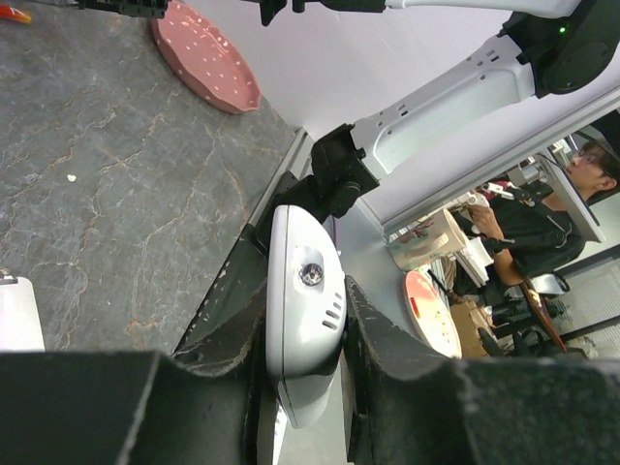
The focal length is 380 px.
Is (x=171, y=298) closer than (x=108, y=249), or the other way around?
(x=108, y=249)

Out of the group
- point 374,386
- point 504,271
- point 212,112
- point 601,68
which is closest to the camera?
point 374,386

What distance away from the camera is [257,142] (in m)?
0.598

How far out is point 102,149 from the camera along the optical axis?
347 millimetres

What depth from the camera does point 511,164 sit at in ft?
2.465

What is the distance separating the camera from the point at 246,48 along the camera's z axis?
70.2cm

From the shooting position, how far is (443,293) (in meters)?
0.966

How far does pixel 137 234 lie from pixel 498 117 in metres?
0.667

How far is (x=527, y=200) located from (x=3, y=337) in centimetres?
113.0

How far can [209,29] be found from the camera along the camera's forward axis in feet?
2.028

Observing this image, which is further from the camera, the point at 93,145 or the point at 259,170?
the point at 259,170

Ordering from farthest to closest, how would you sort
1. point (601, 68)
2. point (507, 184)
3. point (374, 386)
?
point (507, 184) > point (601, 68) > point (374, 386)

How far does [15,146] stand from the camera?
28.3 centimetres

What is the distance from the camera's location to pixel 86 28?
0.411m

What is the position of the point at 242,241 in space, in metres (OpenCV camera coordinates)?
(-0.086, 0.010, 0.443)

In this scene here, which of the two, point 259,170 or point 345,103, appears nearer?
point 259,170

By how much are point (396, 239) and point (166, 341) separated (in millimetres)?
593

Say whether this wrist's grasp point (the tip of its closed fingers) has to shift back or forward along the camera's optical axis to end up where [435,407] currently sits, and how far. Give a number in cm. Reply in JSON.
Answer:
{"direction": "back", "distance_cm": 10.3}

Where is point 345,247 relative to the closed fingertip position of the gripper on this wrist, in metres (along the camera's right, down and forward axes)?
(0.052, 0.005, 0.496)

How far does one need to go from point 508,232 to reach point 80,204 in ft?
3.916

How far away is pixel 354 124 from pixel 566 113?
0.492 metres

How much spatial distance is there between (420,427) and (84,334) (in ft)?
0.889

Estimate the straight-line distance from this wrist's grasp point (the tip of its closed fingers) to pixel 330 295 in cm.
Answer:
6.1

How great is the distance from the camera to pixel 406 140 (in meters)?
0.430

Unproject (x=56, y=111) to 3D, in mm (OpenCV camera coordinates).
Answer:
(-226, -106, 327)

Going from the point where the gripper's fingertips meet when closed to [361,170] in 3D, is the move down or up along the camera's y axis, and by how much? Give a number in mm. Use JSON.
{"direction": "up", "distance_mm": 93}

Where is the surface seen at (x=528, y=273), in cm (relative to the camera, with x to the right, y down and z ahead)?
(75.1, 14.3, 133.4)
